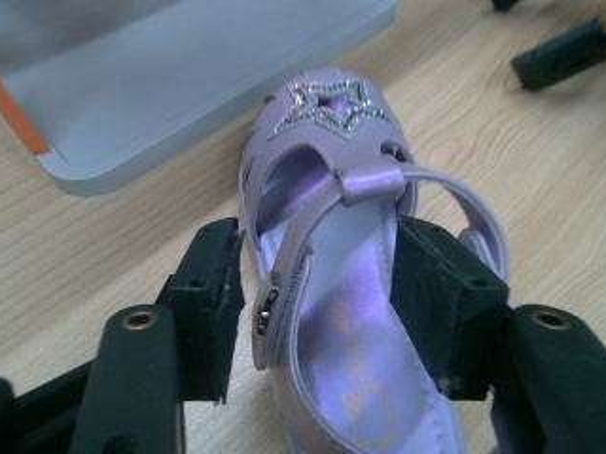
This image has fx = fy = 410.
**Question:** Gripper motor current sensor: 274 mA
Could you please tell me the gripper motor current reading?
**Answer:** The gripper motor current reading is 274 mA.

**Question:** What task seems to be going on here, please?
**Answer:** Gripping or picking up a sandal.

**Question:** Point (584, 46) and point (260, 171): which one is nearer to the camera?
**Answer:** point (260, 171)

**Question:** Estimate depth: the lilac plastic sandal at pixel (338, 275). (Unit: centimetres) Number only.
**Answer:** 15.6

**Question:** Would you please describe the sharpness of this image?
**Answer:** Slightly soft and grainy.

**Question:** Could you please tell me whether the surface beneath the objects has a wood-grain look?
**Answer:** Yes, the surface has a light wood-grain look.

